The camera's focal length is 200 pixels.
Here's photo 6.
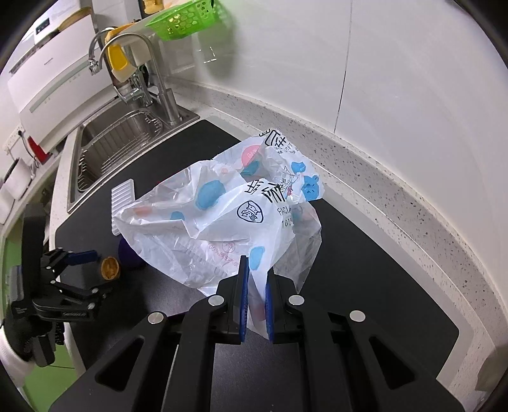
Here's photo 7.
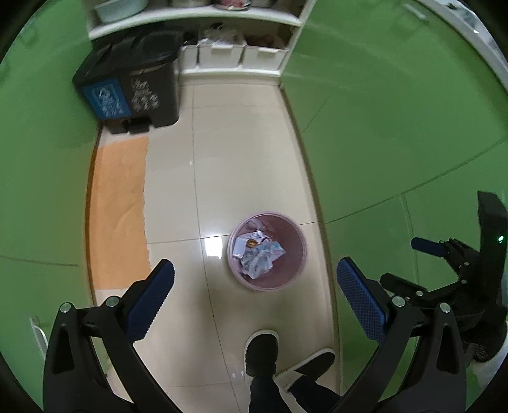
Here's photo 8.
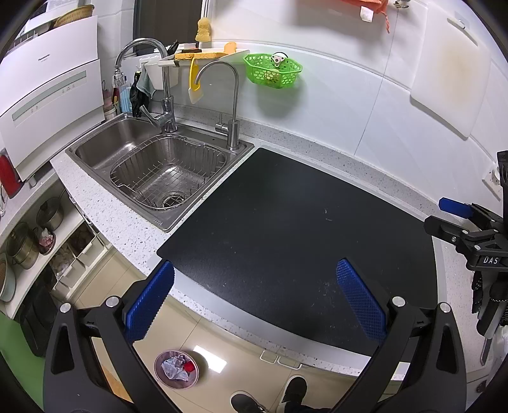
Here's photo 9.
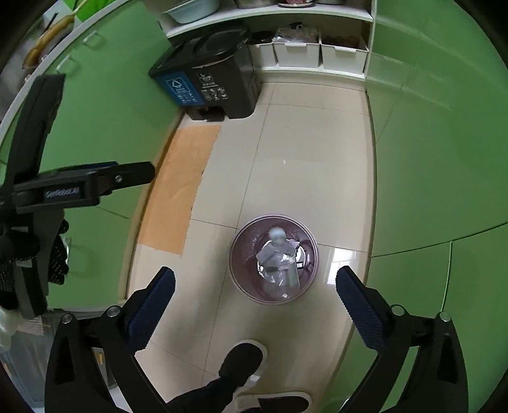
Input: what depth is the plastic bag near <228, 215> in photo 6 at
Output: It's roughly 12.1 cm from the lens.
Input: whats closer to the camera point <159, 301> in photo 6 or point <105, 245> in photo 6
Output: Pretty sure it's point <159, 301> in photo 6.
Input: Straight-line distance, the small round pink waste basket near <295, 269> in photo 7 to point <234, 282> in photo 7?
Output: Somewhere around 23.7 cm.
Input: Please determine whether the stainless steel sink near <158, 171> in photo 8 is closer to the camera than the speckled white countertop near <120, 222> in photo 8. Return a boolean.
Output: false
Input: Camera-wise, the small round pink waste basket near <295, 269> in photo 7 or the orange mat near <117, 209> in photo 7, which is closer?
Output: The small round pink waste basket is closer.
